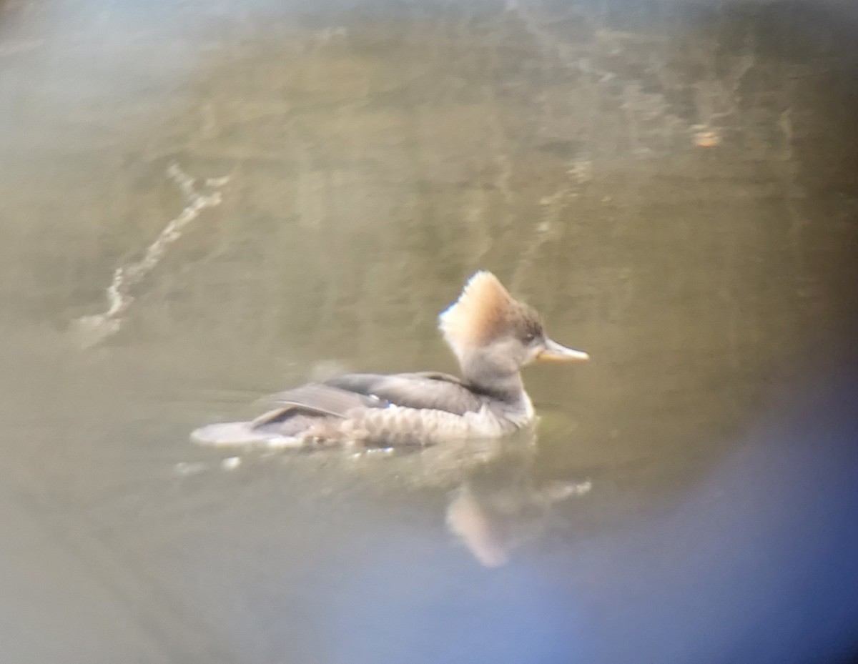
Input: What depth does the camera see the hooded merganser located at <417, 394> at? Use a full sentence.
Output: The depth of the hooded merganser located at <417, 394> is 123.4 centimetres.
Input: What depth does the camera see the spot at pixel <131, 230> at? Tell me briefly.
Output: The depth of the spot at pixel <131, 230> is 132.8 centimetres.
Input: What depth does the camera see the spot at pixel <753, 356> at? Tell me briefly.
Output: The depth of the spot at pixel <753, 356> is 125.4 centimetres.
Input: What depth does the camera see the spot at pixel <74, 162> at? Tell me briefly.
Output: The depth of the spot at pixel <74, 162> is 137.7 centimetres.
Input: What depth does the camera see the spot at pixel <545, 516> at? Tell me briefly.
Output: The depth of the spot at pixel <545, 516> is 119.1 centimetres.
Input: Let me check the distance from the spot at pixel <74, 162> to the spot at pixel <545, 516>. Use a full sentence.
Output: The distance of the spot at pixel <74, 162> from the spot at pixel <545, 516> is about 63.5 centimetres.
